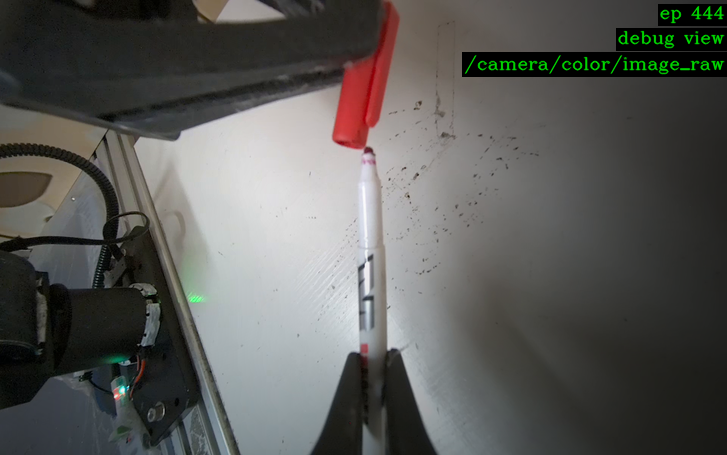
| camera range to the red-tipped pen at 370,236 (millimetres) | 88 |
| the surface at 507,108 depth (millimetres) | 154 |
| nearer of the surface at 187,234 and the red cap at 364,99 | red cap at 364,99 |
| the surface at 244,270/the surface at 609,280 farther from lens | surface at 244,270 |
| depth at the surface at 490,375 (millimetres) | 133 |
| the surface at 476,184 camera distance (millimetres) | 153 |
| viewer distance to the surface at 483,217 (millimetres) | 148 |
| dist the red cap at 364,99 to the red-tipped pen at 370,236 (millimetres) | 40 |
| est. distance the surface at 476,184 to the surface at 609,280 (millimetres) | 75 |
